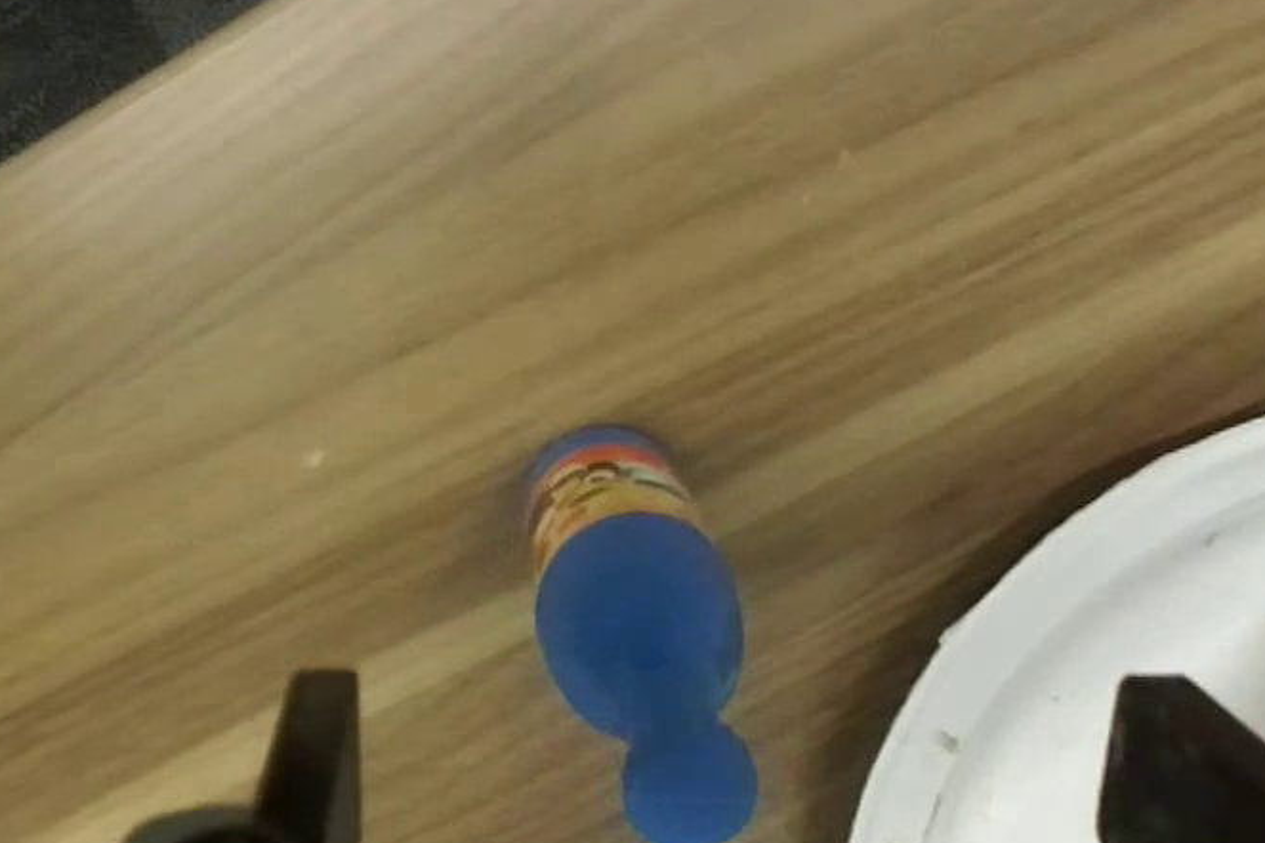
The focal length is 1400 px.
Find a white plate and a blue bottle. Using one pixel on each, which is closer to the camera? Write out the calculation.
White plate: pixel (1021, 828), depth: about 30.4 cm
Blue bottle: pixel (638, 616), depth: about 20.2 cm
Compare the depths: 20.2 < 30.4
Answer: blue bottle
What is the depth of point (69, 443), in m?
0.272
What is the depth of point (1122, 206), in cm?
25.8
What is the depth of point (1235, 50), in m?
0.249
